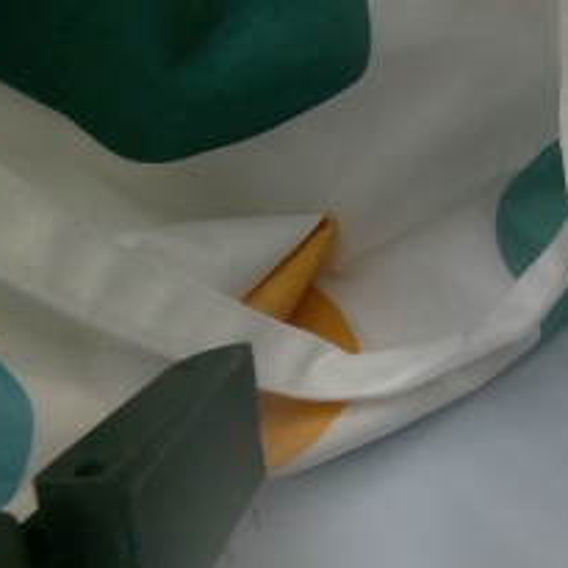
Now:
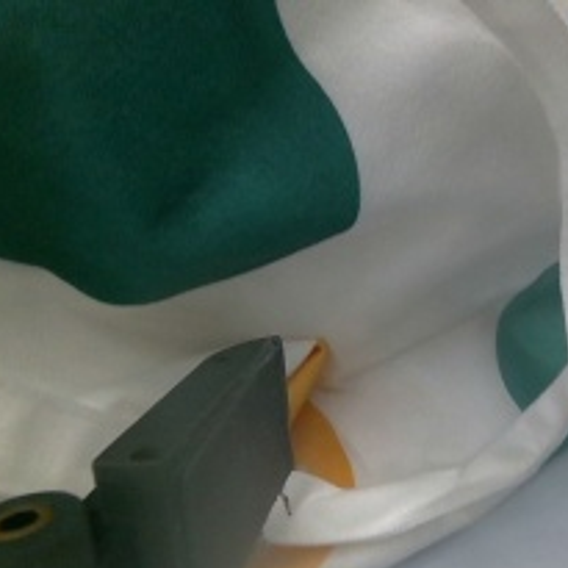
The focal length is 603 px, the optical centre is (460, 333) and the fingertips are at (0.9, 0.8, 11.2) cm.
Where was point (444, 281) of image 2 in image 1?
[448, 151]
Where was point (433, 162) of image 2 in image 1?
[439, 11]
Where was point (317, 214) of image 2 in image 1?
[330, 57]
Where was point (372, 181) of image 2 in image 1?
[382, 23]
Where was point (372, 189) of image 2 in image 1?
[382, 32]
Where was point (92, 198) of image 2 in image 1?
[117, 26]
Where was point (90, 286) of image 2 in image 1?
[108, 138]
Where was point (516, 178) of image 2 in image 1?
[518, 36]
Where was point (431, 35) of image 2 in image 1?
out of view
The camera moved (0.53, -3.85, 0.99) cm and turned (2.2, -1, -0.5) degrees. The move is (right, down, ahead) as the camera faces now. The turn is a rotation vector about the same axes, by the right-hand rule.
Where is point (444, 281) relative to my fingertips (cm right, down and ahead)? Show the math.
In image 1: (448, 151)
Lens distortion: small
Corrected for the turn = (448, 151) rotated by (-2.2, 1, 0.5) degrees = (460, 176)
Disparity in y = 176 - 281 = -105 px
Pixels from centre = 176 - 333 = -157 px
Depth = (focal length × move down - pixels from centre × move ahead) / disparity = (603 × (-3.85) - (-157) × 0.99) / (-105) = (-2321.55 - (-155.43)) / (-105) = -2166.12 / (-105) = 20.6 cm
Right of the camera = (x - centre x) × depth / focal length = (444 - 460) × 20.6 / 603 = -0.5 cm
Down from the camera = (y - centre y) × depth / focal length = (281 - 333) × 20.6 / 603 = -1.8 cm
From the fingertips = (right, down, depth) - fingertips = (-0.5, -1.8, 20.6) - (0.9, 0.8, 11.2) = (-1.4, -2.6, 9.4) cm
If I closed now, would that point be between the fingertips? no
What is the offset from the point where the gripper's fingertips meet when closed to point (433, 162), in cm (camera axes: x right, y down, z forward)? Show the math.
In image 1: (439, 11)
Lens distortion: small
Corrected for the turn = (439, 11) rotated by (-2.2, 1, 0.5) degrees = (452, 40)
Disparity in y = 40 - 162 = -122 px
Pixels from centre = 40 - 333 = -293 px
Depth = (focal length × move down - pixels from centre × move ahead) / disparity = (603 × (-3.85) - (-293) × 0.99) / (-122) = (-2321.55 - (-290.07)) / (-122) = -2031.48 / (-122) = 16.7 cm
Right of the camera = (x - centre x) × depth / focal length = (433 - 460) × 16.7 / 603 = -0.7 cm
Down from the camera = (y - centre y) × depth / focal length = (162 - 333) × 16.7 / 603 = -4.7 cm
From the fingertips = (right, down, depth) - fingertips = (-0.7, -4.7, 16.7) - (0.9, 0.8, 11.2) = (-1.6, -5.5, 5.5) cm
If I closed now, would that point be between the fingertips? no
